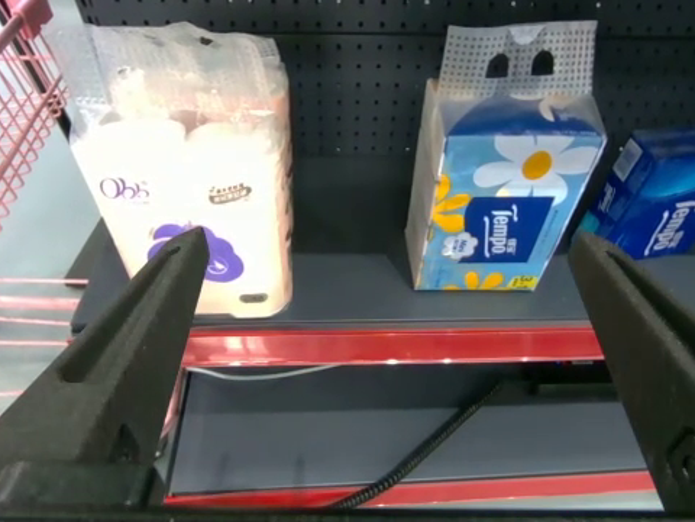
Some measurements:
- nearest pick (pixel (691,255), pixel (355,351)): pixel (355,351)
- pixel (272,99) depth (from camera): 14.2 inches
- line length pixel (487,312) to pixel (304,322): 7.4 inches
- depth at pixel (487,312): 19.3 inches
- pixel (304,322) camera range: 18.9 inches
- closer to camera (pixel (574,398) vs pixel (537,151)): pixel (537,151)
- Euclidean distance pixel (574,398) to pixel (272,99): 29.6 inches
- distance between pixel (355,351) and pixel (691,255): 16.5 inches
